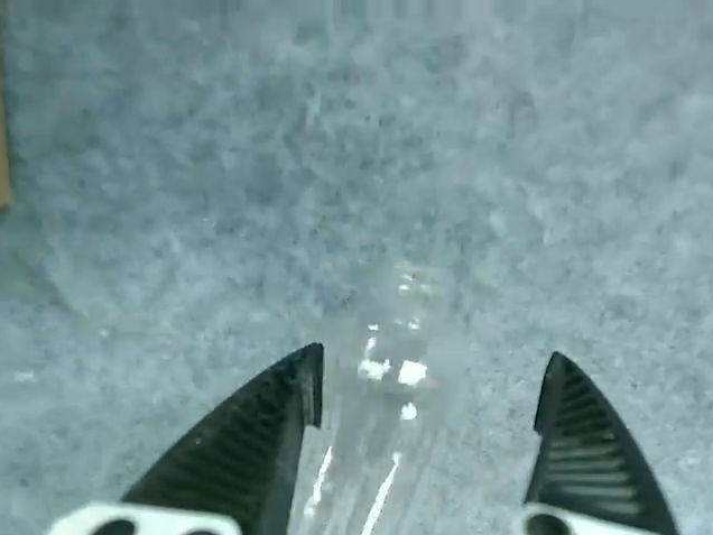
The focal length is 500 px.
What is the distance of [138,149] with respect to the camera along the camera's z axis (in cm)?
13.5

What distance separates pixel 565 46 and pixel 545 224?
0.045 meters

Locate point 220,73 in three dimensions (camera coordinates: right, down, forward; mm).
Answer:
(-34, -48, 128)

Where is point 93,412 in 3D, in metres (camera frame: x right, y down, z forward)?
(-0.084, 0.046, 0.165)

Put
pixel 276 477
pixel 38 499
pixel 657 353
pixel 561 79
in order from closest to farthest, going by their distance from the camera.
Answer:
pixel 276 477, pixel 561 79, pixel 657 353, pixel 38 499

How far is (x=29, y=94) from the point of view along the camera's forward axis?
0.132 meters

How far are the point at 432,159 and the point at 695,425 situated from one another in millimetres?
121

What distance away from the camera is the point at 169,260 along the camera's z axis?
14.5 cm

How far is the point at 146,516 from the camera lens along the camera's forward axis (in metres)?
0.073

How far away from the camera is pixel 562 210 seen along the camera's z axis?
13.6cm

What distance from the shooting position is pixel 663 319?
0.478 feet

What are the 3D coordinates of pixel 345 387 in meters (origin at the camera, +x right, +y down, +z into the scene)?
(-0.003, 0.038, 0.158)

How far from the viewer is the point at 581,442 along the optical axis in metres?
0.088

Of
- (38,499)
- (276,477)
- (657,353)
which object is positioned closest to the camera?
(276,477)

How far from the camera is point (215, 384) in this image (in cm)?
15.9

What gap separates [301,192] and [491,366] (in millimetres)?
77

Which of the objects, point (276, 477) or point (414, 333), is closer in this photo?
point (276, 477)

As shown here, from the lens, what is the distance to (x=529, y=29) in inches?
4.80

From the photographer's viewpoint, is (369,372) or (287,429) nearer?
(287,429)

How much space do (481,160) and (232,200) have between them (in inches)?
2.66

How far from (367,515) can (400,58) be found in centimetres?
14.8

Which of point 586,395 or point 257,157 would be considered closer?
point 586,395

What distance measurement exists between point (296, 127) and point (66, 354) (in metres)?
0.100
